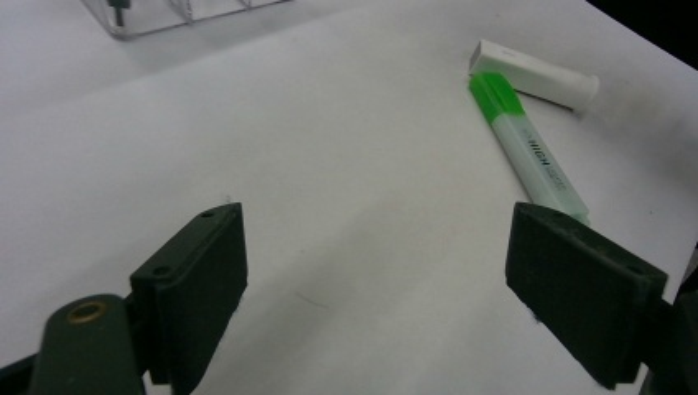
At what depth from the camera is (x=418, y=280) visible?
0.537 feet

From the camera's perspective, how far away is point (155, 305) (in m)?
0.063

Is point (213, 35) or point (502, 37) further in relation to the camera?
point (502, 37)

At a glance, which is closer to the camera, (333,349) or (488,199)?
(333,349)

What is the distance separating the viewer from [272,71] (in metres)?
0.213

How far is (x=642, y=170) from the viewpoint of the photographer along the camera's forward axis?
10.11 inches

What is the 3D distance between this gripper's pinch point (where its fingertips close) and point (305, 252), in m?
0.055

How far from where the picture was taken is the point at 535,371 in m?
0.155

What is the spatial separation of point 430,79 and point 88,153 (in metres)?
0.205

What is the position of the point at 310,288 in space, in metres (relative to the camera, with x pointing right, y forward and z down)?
(-0.016, 0.149, 0.038)

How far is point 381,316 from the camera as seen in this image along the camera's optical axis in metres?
0.150

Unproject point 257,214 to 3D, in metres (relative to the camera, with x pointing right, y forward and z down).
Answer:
(-0.041, 0.161, 0.008)

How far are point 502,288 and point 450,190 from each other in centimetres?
5.8

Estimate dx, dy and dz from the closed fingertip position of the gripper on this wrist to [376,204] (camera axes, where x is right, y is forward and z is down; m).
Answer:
(0.004, 0.067, -0.004)

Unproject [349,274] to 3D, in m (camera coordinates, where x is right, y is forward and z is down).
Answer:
(0.000, 0.157, 0.033)

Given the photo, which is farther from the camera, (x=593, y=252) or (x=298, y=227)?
(x=298, y=227)

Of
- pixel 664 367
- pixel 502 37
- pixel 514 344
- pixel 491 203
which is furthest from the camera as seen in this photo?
pixel 502 37

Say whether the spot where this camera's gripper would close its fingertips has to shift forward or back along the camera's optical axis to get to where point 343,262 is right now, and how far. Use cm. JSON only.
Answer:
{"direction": "forward", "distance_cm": 4.5}

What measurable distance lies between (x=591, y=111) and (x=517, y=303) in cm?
19.9

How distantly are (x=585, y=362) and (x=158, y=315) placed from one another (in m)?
0.085

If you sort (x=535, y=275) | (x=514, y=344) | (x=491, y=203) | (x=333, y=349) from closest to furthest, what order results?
(x=535, y=275), (x=333, y=349), (x=514, y=344), (x=491, y=203)

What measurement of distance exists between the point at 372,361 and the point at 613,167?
225 mm

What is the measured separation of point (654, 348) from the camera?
64 millimetres

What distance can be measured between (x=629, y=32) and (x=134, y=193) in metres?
0.496

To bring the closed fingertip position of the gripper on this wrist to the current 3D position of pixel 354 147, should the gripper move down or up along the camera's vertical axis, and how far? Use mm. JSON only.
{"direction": "up", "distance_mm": 35}

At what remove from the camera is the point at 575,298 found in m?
0.075

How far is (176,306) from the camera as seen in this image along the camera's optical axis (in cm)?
6.3
